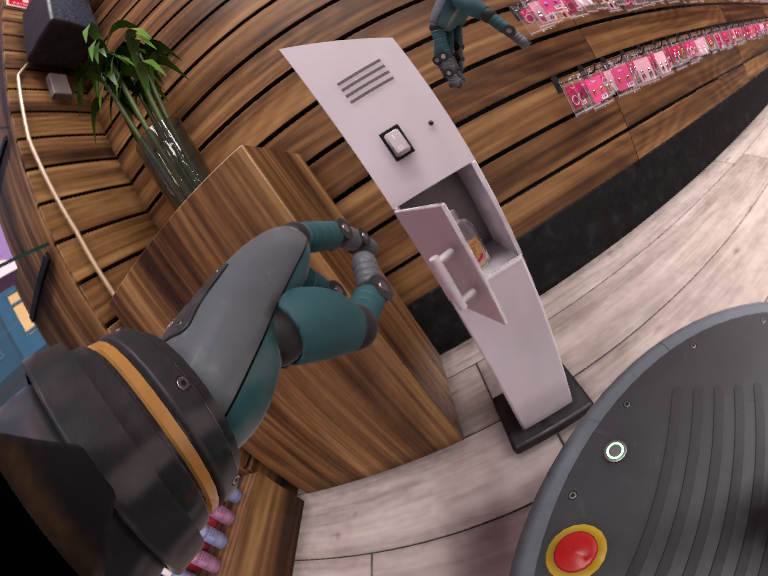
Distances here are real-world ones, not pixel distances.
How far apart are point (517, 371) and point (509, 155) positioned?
48.7 centimetres

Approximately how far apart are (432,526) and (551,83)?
966 mm

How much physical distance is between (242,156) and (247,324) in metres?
0.330

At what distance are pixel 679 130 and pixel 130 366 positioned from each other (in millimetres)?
1246

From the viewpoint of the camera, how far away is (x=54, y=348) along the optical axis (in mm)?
36

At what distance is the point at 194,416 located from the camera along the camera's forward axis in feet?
0.173

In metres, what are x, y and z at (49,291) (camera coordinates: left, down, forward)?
(0.748, 0.008, 0.362)

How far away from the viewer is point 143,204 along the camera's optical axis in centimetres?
61.2

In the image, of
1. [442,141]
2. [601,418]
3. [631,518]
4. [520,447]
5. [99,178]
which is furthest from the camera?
[99,178]

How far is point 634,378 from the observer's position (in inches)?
8.10

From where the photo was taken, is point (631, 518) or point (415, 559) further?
point (415, 559)

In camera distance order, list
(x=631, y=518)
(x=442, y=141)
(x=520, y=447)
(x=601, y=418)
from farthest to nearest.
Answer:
(x=520, y=447), (x=442, y=141), (x=601, y=418), (x=631, y=518)

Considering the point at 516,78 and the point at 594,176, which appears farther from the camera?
the point at 594,176

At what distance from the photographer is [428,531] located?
38.4 centimetres

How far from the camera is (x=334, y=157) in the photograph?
0.600 meters

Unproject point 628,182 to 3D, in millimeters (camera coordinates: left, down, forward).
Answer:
(-689, -297, 605)

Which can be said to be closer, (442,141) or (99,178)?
(442,141)

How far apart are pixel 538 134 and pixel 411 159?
524 millimetres

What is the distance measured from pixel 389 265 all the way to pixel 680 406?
61.7 centimetres

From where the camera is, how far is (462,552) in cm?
32.0

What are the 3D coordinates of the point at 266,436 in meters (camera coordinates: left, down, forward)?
(0.233, 0.294, 0.510)

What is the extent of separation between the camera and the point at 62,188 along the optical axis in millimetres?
358

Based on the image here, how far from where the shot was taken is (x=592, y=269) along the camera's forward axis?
2.188ft
